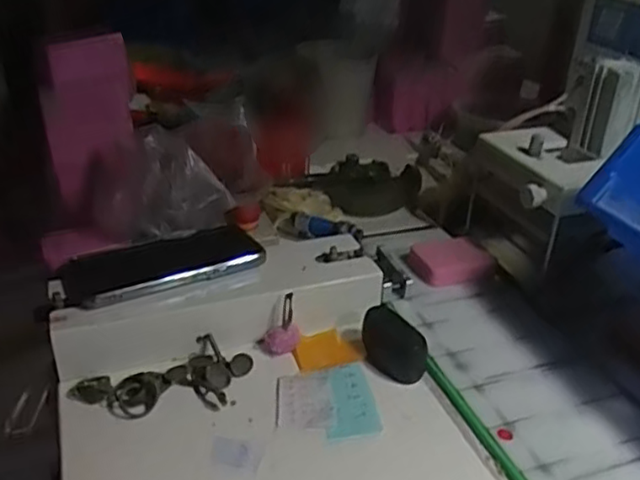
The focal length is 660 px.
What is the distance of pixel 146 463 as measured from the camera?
17.63 inches

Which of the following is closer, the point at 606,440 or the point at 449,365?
the point at 606,440

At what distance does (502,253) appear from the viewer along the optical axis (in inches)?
27.51

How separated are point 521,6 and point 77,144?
99.6cm

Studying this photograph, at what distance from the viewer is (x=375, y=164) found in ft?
2.678

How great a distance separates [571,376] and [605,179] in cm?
14.6

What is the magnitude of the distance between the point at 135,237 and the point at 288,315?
147mm

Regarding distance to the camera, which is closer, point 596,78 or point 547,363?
point 547,363

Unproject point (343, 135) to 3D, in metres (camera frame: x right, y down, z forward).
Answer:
(0.034, -0.152, 0.964)

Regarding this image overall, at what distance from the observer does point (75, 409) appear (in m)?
0.469

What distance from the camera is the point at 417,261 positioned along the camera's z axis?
0.592 meters

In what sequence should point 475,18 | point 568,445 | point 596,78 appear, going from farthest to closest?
point 475,18, point 596,78, point 568,445

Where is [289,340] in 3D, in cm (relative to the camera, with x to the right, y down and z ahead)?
(-2.4, 7.8, 51.6)

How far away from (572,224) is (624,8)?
9.09 inches

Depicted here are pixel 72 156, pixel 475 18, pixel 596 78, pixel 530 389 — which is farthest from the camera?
pixel 475 18

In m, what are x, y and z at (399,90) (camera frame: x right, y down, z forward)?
(0.107, -0.201, 0.894)

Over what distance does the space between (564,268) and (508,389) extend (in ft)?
0.477

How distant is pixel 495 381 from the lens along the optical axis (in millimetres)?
485

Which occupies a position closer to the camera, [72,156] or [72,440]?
[72,440]

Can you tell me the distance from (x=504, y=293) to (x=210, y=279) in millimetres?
252

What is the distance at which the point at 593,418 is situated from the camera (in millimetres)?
453

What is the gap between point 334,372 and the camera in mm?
496

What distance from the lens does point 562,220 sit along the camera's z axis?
545 mm
